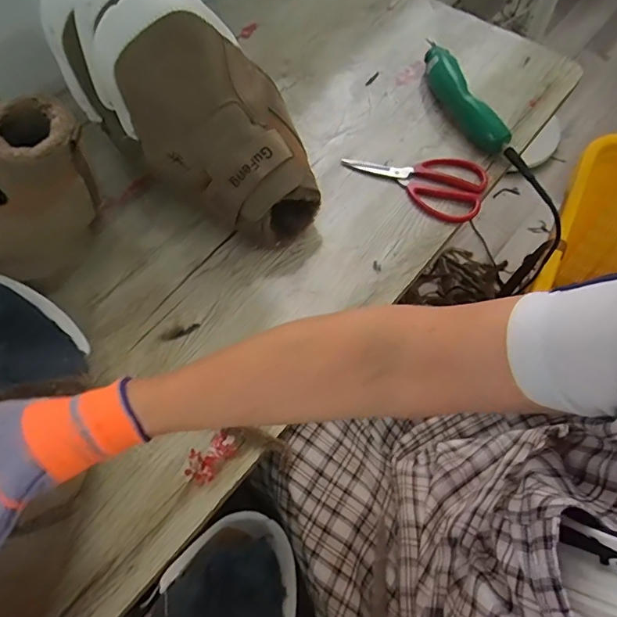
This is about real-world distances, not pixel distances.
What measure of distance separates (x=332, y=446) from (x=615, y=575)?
1.002ft

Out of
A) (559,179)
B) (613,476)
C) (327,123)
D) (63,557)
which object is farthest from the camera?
(559,179)

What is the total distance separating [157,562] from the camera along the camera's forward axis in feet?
1.386

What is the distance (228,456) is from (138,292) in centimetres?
22.8

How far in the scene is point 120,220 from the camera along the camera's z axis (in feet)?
2.053

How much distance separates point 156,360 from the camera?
0.522 m

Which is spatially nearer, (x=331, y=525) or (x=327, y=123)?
(x=331, y=525)

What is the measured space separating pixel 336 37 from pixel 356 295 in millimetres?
491

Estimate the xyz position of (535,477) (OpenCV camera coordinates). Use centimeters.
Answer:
(12.4, 9.2, 25.5)

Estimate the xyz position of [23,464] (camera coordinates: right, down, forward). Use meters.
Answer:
(-0.187, 0.103, 0.321)

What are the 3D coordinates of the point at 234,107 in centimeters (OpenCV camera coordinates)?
(-7.8, -21.4, 51.5)

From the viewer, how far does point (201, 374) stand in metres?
0.342

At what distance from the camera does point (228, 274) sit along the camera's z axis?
582 mm

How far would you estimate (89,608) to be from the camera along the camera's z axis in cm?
41.1

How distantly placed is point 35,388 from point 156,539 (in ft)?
0.575

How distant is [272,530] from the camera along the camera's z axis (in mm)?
521

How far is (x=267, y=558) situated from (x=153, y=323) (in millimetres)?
283

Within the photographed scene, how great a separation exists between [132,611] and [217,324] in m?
0.284

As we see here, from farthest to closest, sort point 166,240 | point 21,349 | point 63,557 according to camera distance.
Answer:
point 166,240
point 21,349
point 63,557

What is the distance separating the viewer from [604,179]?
887 mm

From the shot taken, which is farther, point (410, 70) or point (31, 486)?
point (410, 70)

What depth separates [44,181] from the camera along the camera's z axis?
0.442 m
